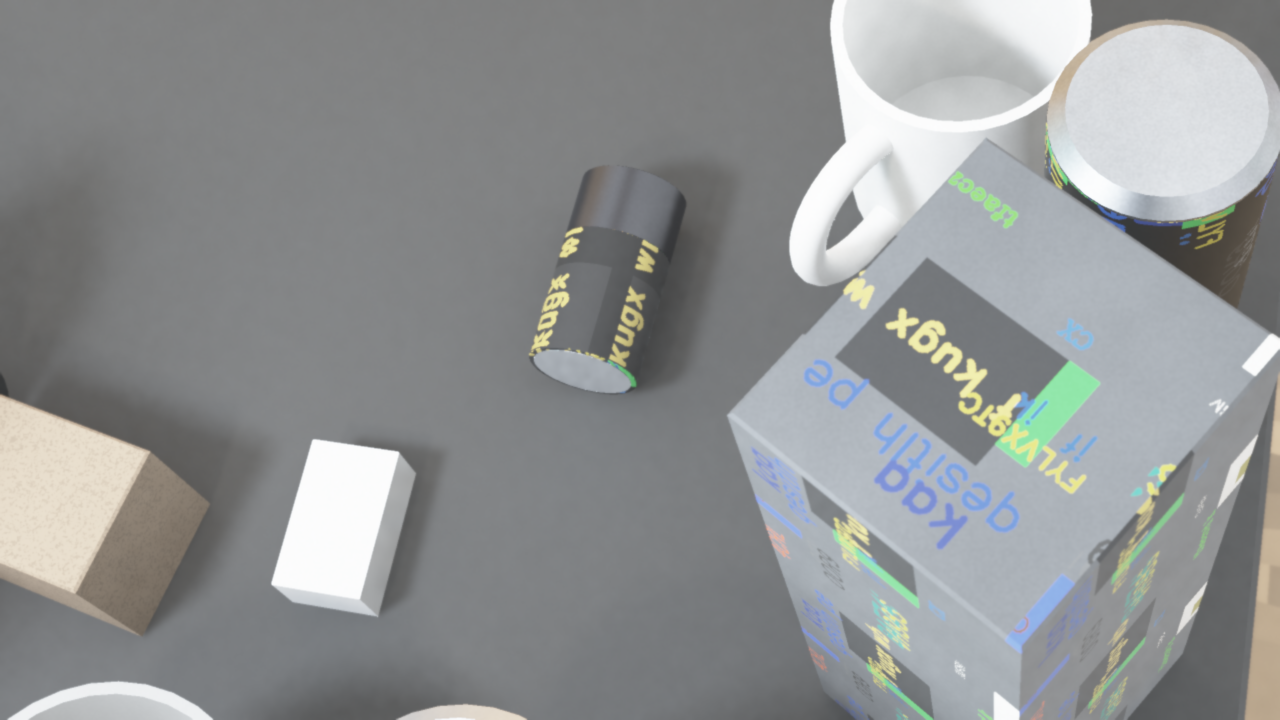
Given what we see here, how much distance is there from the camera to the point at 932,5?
0.563 m

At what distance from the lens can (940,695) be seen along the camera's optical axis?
0.405 metres

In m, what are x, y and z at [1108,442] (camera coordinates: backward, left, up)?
(-0.329, -0.080, -0.014)

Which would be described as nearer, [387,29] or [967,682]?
[967,682]

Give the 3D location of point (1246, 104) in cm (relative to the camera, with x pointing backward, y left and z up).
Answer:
(-43.7, -13.7, 5.8)

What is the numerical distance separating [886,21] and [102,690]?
0.285 metres

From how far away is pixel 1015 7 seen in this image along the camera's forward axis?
55.7 cm

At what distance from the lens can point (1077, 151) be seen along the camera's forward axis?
0.439 m

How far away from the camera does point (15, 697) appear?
57.7 centimetres

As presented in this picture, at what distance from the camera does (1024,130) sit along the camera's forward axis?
0.508 m

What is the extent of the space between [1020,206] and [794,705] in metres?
0.225

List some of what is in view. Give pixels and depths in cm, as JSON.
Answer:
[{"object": "box", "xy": [1005, 459], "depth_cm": 33.1}, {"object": "mug", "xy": [933, 82], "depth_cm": 60.1}]

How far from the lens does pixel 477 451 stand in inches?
22.94

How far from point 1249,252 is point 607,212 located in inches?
7.35

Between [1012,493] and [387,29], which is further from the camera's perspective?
[387,29]

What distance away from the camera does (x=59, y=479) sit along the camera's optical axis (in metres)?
0.549

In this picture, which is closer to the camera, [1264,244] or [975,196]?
[975,196]

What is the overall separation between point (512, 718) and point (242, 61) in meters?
0.303
